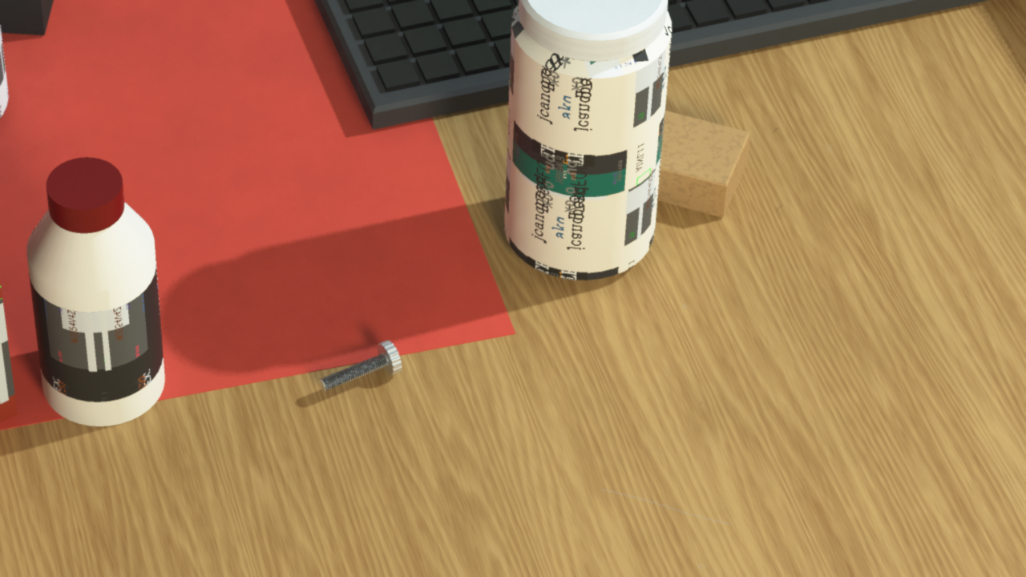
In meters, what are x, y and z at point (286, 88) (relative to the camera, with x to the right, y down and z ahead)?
(-0.105, -0.092, 1.438)

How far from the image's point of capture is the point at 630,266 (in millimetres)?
1354

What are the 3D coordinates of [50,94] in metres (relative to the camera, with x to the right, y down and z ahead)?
(-0.213, -0.089, 1.431)

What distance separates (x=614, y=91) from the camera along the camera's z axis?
127.1 centimetres

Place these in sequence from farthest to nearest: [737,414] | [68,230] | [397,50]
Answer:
[397,50] → [737,414] → [68,230]

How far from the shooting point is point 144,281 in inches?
49.09

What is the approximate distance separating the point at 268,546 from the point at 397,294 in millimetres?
149

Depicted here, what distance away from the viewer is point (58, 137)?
141.1 cm

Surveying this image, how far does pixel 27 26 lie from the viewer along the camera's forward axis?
1.454 meters

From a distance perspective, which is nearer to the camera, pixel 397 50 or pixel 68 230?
pixel 68 230

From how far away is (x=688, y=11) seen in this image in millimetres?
1462

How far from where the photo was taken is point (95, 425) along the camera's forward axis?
4.231 ft

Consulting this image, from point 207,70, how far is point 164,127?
43mm

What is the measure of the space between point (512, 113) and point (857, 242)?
0.576 ft

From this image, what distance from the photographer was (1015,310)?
53.22 inches

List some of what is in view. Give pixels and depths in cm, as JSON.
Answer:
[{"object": "bolt", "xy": [365, 367], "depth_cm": 130.5}]

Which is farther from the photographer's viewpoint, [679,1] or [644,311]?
[679,1]

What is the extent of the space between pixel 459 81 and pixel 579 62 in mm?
167
